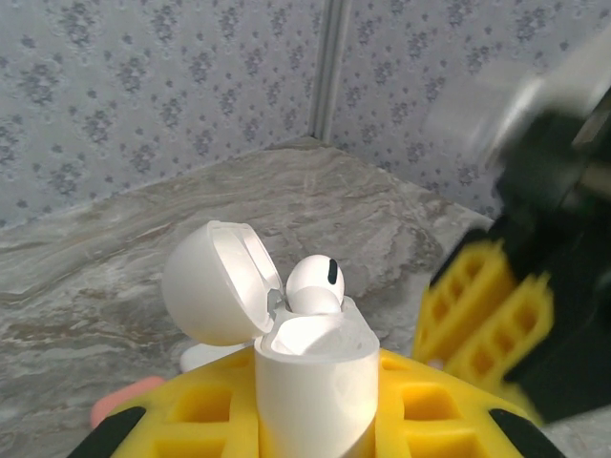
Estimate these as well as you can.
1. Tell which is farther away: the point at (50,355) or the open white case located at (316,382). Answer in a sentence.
In terms of distance to the camera, between the point at (50,355) and the open white case located at (316,382) the larger belongs to the point at (50,355).
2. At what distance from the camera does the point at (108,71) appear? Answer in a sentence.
The point at (108,71) lies at roughly 50.1 cm from the camera.
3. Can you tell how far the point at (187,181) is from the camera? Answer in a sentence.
Relative to the camera, the point at (187,181) sits at a depth of 62.4 cm.
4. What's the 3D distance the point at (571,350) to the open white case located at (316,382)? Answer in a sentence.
The point at (571,350) and the open white case located at (316,382) are 10.6 cm apart.
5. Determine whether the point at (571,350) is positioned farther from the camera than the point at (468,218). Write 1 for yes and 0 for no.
0
